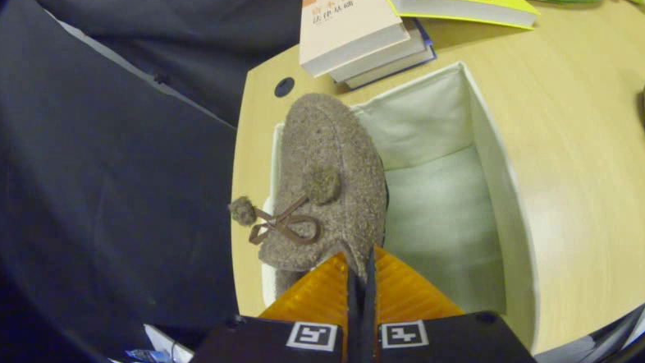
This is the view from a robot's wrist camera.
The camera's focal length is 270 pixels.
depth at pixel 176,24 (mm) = 525
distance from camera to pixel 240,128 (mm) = 613
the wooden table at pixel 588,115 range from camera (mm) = 211
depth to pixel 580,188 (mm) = 205
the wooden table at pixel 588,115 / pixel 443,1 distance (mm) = 274
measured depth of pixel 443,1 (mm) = 259
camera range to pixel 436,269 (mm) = 282
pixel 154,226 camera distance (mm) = 645
